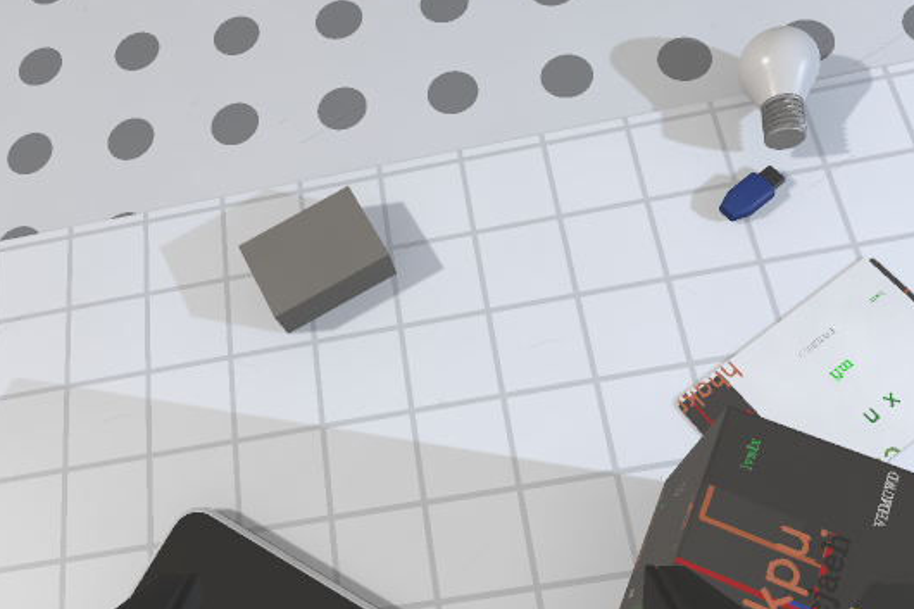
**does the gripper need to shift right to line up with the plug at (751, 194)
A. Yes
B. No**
A

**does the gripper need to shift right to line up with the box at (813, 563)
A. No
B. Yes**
B

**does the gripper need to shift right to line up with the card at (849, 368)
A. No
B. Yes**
B

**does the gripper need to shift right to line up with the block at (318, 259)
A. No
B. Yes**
A

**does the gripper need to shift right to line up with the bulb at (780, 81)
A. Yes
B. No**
A

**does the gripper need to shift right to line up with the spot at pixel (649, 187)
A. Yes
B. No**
A

